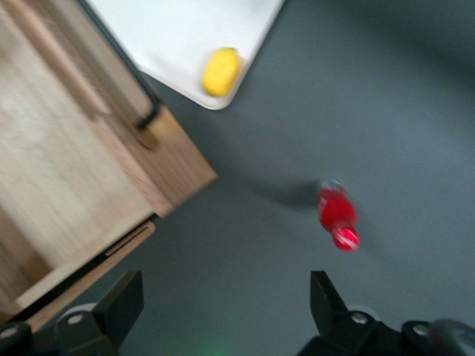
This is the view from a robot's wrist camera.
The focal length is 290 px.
The forward offset of the handle at column 134, row 70 from the gripper's fingertips along the gripper's axis is 8.9 cm.
Aligning the TCP with the handle at column 134, row 70 requires a shift to the left.
In the wrist view, the vertical jog that puts the tool tip in line with the handle at column 134, row 70 is 12.9 cm up.
